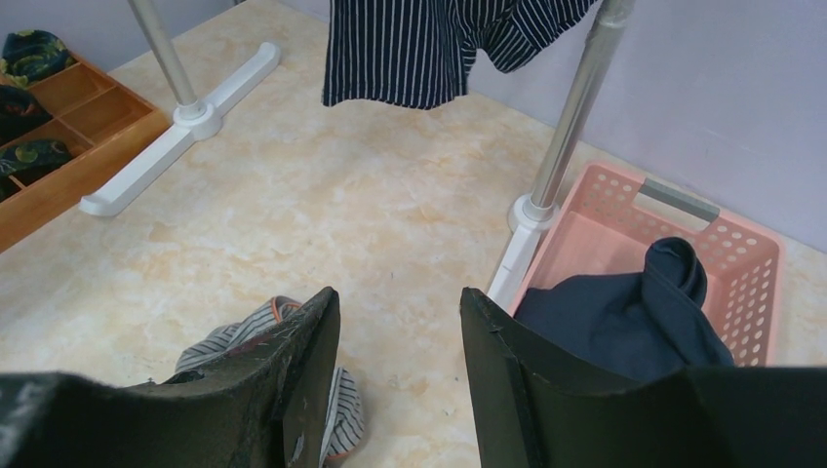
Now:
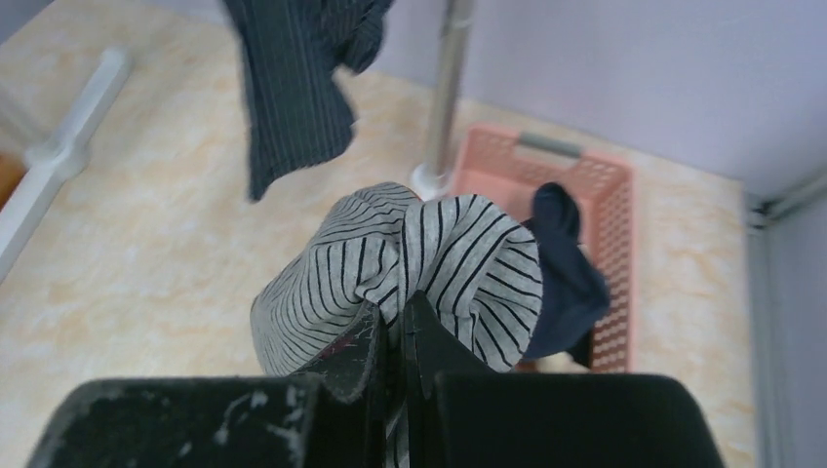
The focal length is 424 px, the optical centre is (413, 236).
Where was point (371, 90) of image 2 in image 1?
[490, 117]
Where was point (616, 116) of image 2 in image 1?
[764, 189]
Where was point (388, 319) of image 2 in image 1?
on the gripper
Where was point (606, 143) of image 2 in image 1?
[744, 220]
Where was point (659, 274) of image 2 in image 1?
hidden
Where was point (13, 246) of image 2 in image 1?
[139, 183]
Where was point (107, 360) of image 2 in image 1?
[178, 303]
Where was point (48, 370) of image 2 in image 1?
[127, 298]
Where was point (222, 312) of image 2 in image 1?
[292, 289]
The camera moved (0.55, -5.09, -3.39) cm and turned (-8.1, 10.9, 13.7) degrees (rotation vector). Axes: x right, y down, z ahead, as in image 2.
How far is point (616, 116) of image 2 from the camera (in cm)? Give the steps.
In image 1: (764, 189)
Lens distortion: small
Without the rotation = (764, 189) rotated by (8.1, -10.9, -13.7) degrees = (630, 70)
Disparity in y = 70 − 116 = -46 px
Pixels from centre = 70 − 236 = -166 px
Depth = (focal length × move down − pixels from centre × move ahead) / disparity = (424 × (-5.09) − (-166) × (-3.39)) / (-46) = (-2158.16 − 562.74) / (-46) = -2720.9 / (-46) = 59.1 cm
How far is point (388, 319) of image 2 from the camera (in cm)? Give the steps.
In image 1: it moves with the camera, so can't triangulate
Depth ≈ 11.1 cm
